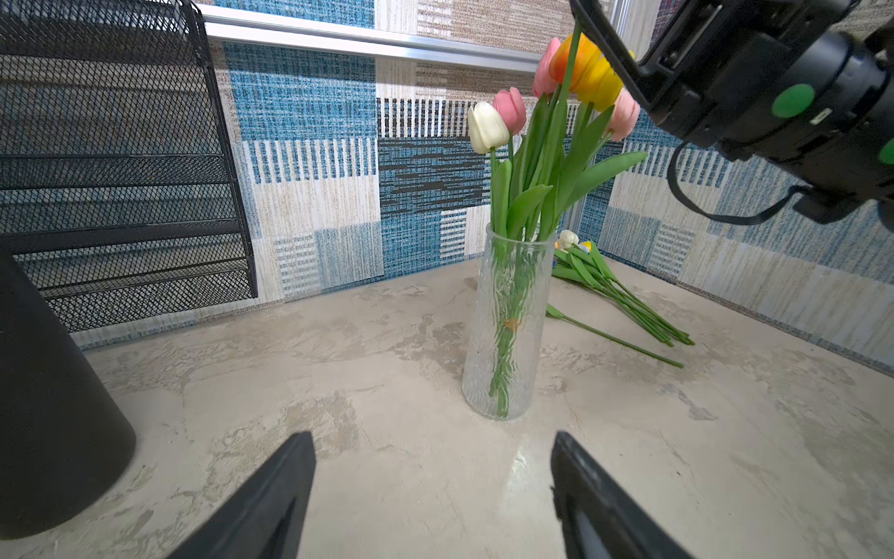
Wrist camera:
**Question:** Hey, can you tell me if the vase is wider than 10 centimeters?
[A] Yes
[B] No
**Answer:** [B] No

**Question:** Should the vase go down or up in the frame in order to reach the dark cylinder?
[A] down
[B] up
**Answer:** [A] down

**Question:** If the robot picked up the vase, which horizontal direction would it need to carry it to reach the dark cylinder?
[A] left
[B] right
**Answer:** [A] left

**Question:** How far should the vase @ (x=517, y=262) move left/right, up/down and forward/back, in the camera's frame, to reach where the pink tulip @ (x=507, y=101) is?
[A] left: 1 centimeter; up: 14 centimeters; forward: 1 centimeter
[B] left: 1 centimeter; down: 14 centimeters; forward: 1 centimeter
**Answer:** [A] left: 1 centimeter; up: 14 centimeters; forward: 1 centimeter

